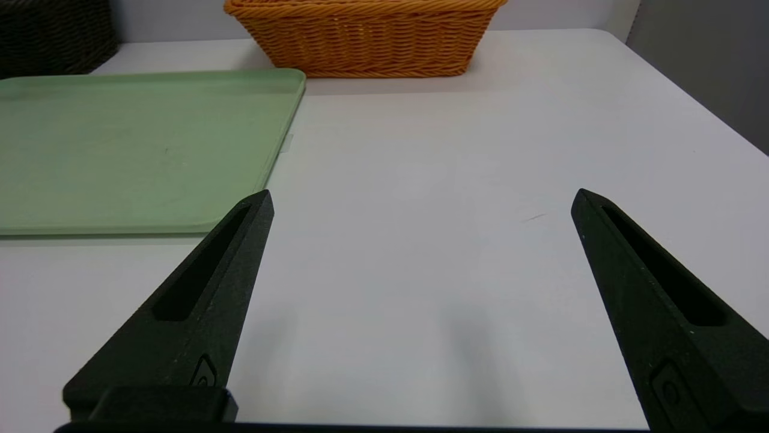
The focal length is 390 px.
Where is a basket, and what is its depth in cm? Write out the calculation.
Pixel: (332, 38)
Edge pixels: (254, 38), (480, 38)
Size in pixels = 480 - 254 = 226 px
Real size: about 24.3 cm
Depth = focal length * real size / size in pixels = 390 * 24.3 / 226 = 41.9 cm
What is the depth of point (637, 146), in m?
0.330
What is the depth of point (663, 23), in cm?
59.2
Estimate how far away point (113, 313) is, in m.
0.223
